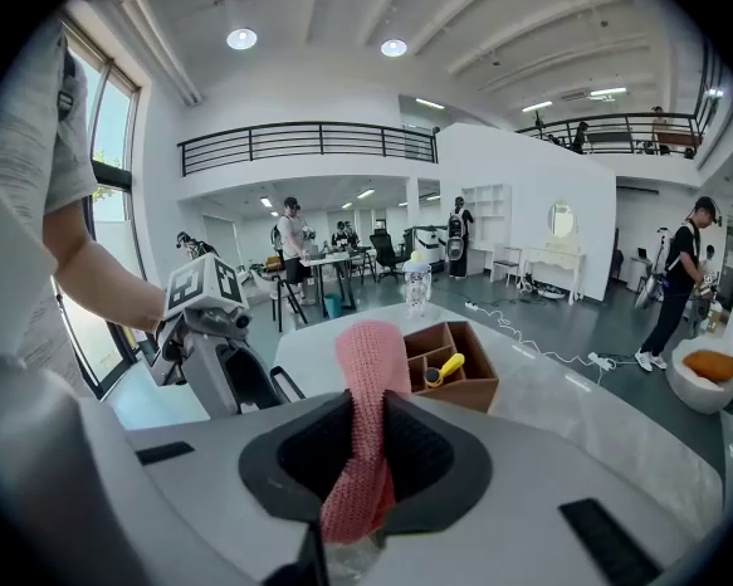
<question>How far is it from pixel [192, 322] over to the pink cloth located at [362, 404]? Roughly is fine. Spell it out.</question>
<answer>eighteen centimetres</answer>
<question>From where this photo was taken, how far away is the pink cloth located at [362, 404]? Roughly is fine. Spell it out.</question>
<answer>nine centimetres</answer>
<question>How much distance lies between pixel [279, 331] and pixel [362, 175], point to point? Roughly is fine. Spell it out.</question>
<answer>three hundred seventy-one centimetres</answer>
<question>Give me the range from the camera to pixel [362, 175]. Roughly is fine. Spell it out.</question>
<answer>three hundred ninety-four centimetres</answer>
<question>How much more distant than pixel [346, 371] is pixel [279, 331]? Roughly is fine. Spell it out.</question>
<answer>two hundred twenty-nine centimetres</answer>
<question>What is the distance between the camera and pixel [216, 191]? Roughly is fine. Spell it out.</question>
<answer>three hundred sixteen centimetres</answer>
